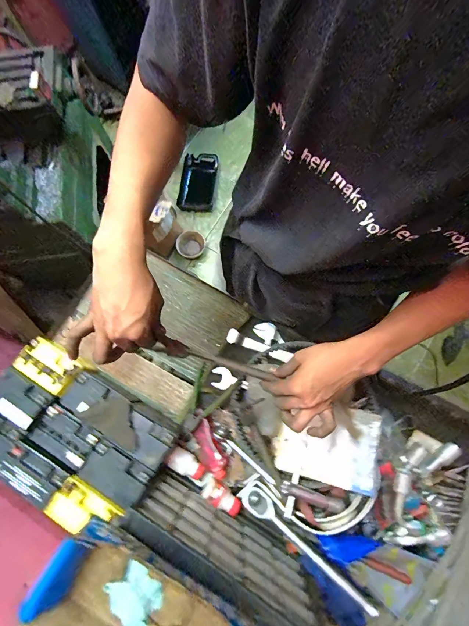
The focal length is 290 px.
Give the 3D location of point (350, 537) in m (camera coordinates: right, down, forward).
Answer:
(0.192, 0.370, 0.487)

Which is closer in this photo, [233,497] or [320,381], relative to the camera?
[320,381]

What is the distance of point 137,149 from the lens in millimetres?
353

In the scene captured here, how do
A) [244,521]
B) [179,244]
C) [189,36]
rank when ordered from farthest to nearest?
[179,244] > [244,521] > [189,36]

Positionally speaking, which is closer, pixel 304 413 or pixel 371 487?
pixel 304 413

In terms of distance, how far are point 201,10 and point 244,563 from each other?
2.114 ft

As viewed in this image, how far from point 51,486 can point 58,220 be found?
84.8 cm

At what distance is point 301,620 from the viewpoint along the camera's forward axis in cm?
36.8

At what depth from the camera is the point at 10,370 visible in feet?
1.834

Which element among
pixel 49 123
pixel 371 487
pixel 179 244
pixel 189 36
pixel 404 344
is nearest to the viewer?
pixel 189 36

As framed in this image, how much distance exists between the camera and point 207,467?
566 millimetres

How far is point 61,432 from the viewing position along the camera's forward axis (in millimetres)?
517

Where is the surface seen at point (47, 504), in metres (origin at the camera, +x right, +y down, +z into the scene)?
(-0.293, 0.300, 0.462)

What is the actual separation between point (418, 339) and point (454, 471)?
0.352m

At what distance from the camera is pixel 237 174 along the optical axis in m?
1.580

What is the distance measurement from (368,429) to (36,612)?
496mm

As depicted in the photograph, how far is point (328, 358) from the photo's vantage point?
15.72 inches

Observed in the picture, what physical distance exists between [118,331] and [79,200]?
3.016 ft

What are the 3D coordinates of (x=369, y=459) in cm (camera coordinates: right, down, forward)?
(22.2, 24.2, 48.6)

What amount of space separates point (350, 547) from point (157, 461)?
34.4cm

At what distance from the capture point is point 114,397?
1.785ft

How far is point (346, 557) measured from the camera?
1.535 ft

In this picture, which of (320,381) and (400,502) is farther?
(400,502)
